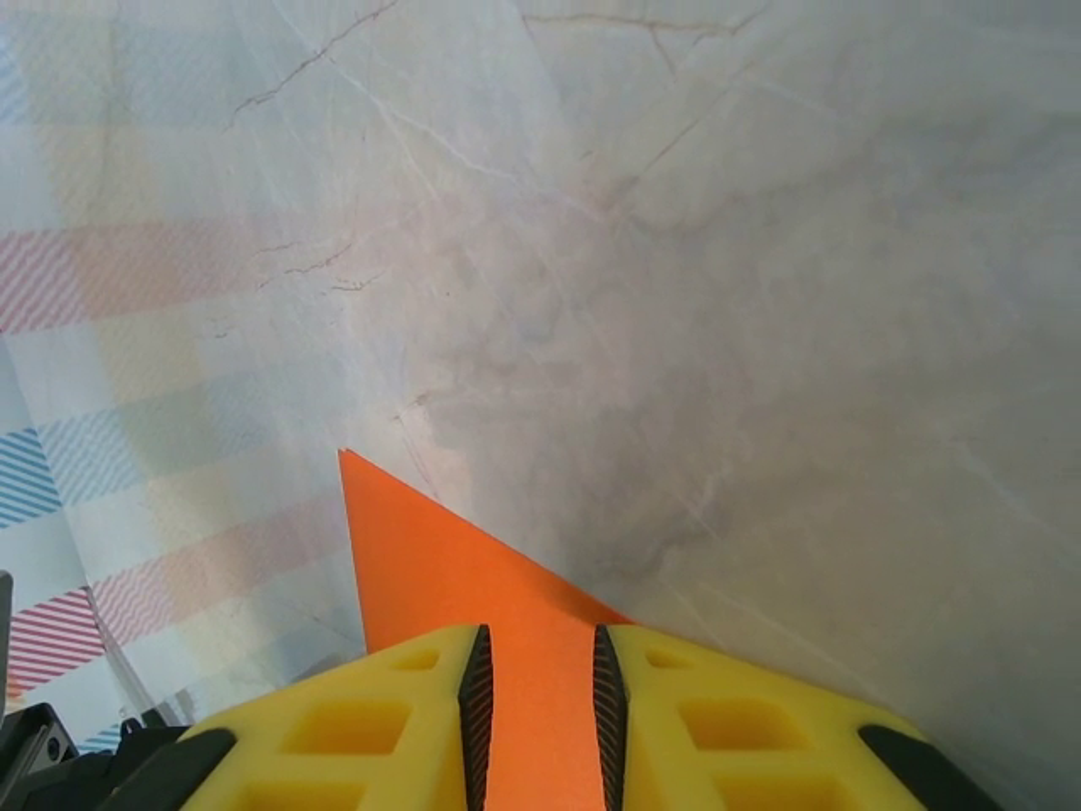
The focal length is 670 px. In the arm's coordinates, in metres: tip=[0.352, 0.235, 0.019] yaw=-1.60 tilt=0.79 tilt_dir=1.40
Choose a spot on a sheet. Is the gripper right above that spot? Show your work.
Sheet: pixel (414, 549)
Going straight down, the gripper lands at: (579, 632)
Gap right in the picture ≈ -0.042 m
Gap up in the picture ≈ -0.004 m
Picture right, in the arm's axes = (cos(yaw), sin(yaw)) = (cos(-1.60), sin(-1.60)) = (-0.029, -1.000)
Picture up, in the arm's axes = (-sin(yaw), cos(yaw)) = (1.000, -0.029)
Move = gap right * picture right + gap up * picture up = -0.042 * (-0.029, -1.000) + (-0.004) * (1.000, -0.029) = (-0.003, 0.042) m
Target = tip + move = (0.352, 0.235) + (-0.003, 0.042) = (0.349, 0.277) m
Distance to move = sqrt((-0.003)^2 + 0.042^2) = 0.042 m
Lined up (within 0.02 m)? 0.042 >= 0.02, so no
